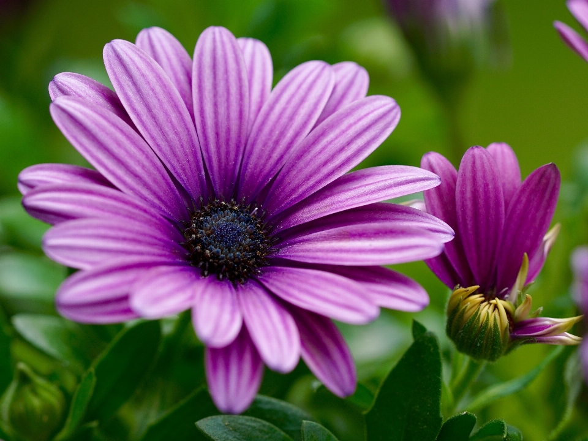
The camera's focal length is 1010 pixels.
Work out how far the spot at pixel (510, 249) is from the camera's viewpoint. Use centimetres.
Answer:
around 13.9 centimetres
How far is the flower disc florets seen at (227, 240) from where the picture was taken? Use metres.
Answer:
around 0.150 metres
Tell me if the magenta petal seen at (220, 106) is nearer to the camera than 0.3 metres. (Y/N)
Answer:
Y
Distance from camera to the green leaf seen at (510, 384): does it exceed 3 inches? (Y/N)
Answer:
Y
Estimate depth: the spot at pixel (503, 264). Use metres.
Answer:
around 0.140 metres
